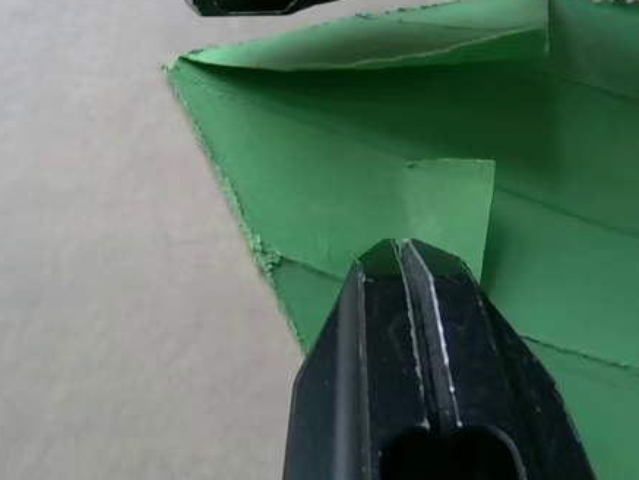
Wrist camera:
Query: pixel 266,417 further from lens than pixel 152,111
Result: No.
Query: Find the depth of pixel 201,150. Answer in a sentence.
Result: Along the camera's viewing axis, pixel 201,150 is 112 mm out.
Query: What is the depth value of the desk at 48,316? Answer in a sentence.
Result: The camera sees the desk at 48,316 at a depth of 94 mm.
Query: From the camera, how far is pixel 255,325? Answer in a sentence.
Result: Along the camera's viewing axis, pixel 255,325 is 97 mm out.
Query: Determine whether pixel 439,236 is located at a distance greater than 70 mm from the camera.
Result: Yes.
